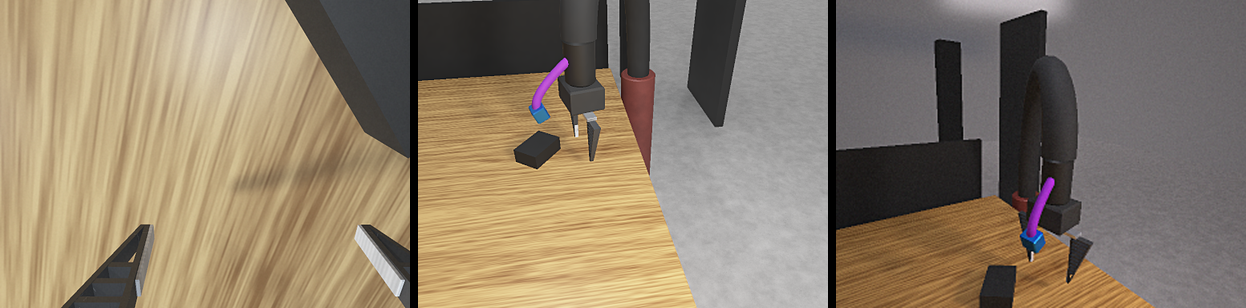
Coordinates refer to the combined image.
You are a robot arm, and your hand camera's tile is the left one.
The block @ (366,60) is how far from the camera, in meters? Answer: 0.086 m
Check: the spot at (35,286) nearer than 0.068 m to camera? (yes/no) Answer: no
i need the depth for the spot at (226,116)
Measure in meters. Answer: 0.121 m
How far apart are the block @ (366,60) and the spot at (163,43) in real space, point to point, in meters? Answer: 0.068 m
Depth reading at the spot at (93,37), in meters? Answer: 0.108 m
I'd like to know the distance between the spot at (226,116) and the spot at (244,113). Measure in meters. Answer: 0.007 m
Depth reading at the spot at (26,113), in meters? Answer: 0.118 m
